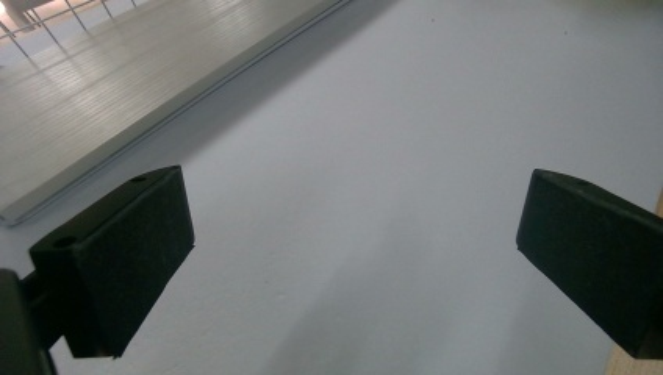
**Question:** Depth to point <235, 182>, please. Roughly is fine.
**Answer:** About 20 cm from the camera.

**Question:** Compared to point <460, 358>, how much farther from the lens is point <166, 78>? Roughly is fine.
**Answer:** 11 cm more distance.

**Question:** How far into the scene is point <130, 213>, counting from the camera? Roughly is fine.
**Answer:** Roughly 7 cm from the viewpoint.

